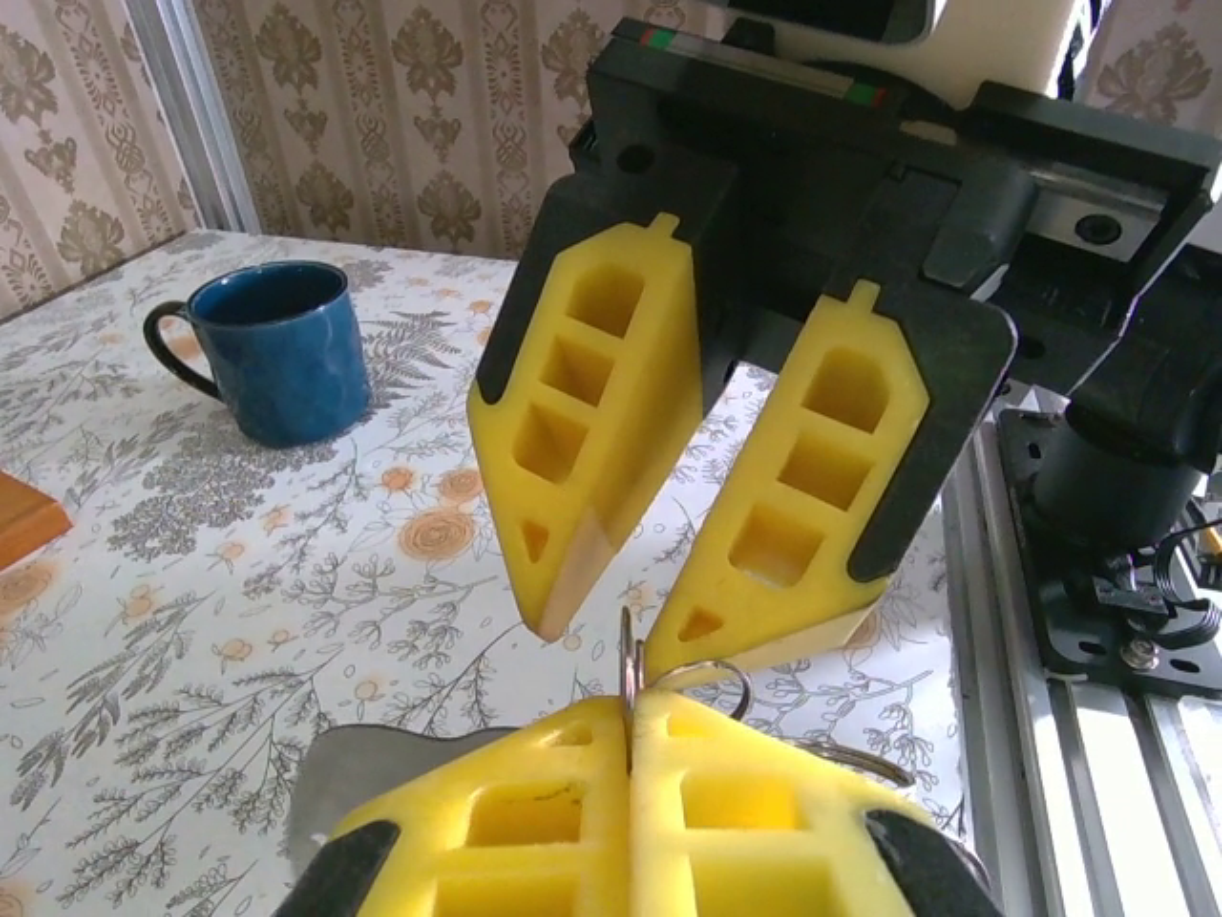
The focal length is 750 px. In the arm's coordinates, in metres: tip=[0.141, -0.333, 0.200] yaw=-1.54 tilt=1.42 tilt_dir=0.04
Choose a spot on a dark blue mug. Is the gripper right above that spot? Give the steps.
Dark blue mug: at (277, 333)
Going straight down, the gripper lands: below the image
Error right in the image ~ -0.189 m
Error up in the image ~ 0.308 m
Image right, in the arm's axes = (cos(yaw), sin(yaw)) = (cos(-1.54), sin(-1.54)) = (0.031, -1.000)
Image up, in the arm's axes = (-sin(yaw), cos(yaw)) = (1.000, 0.031)
Move = error right * image right + error up * image up = -0.189 * (0.031, -1.000) + 0.308 * (1.000, 0.031) = (0.302, 0.199) m
Target = tip + move = (0.141, -0.333) + (0.302, 0.199) = (0.443, -0.134) m
Distance to move = sqrt(0.302**2 + 0.199**2) = 0.362 m
Lined up (within 0.02 m)? 0.362 >= 0.02, so no
